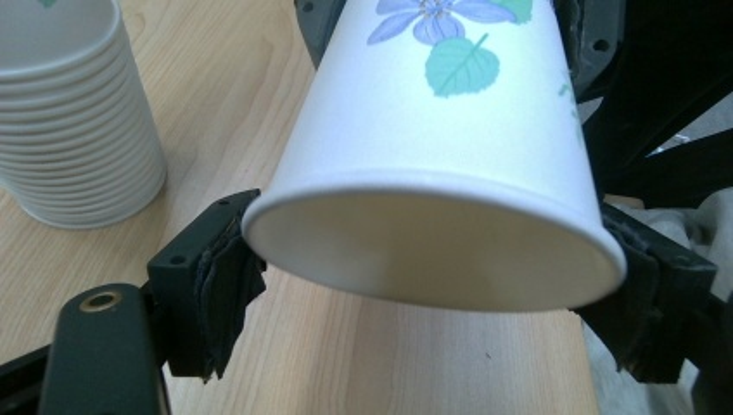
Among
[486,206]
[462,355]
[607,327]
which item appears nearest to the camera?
[486,206]

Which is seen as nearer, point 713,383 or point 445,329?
point 713,383

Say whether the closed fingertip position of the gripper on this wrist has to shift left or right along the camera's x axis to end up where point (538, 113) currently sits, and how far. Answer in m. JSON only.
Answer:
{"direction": "right", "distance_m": 0.019}

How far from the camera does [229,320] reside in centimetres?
8.1

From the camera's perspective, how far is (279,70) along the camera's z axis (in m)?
0.298

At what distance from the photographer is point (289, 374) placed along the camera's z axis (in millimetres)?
177

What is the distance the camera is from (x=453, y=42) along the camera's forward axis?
66 mm

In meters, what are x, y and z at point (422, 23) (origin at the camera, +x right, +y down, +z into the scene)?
(0.010, -0.034, 0.069)

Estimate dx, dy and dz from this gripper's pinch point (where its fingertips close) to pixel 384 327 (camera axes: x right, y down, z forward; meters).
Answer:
(0.000, 0.056, 0.087)

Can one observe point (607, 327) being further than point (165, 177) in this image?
No

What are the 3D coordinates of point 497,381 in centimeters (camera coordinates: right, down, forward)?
(6.9, 9.2, 19.8)

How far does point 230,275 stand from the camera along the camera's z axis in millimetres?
80

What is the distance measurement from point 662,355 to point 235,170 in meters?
0.221

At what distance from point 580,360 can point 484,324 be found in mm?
60

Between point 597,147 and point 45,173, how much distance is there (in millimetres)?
452

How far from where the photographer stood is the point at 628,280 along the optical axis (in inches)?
2.98

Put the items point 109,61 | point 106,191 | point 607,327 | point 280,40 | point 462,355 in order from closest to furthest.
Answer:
point 607,327 < point 109,61 < point 106,191 < point 462,355 < point 280,40

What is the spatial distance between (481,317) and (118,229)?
0.675 ft

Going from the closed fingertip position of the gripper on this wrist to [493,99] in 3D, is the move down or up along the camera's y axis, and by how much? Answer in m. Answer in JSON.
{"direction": "up", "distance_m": 0.025}

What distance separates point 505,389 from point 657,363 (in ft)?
0.462

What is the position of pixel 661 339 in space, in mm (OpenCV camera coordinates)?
(57, 25, 72)

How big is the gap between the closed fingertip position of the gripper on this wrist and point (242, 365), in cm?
11.3

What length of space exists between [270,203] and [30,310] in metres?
0.177

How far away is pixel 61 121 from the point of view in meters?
0.143

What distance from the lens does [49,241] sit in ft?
0.611

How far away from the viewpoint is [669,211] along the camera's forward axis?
0.322 meters

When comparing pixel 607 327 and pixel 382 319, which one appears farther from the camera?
pixel 382 319
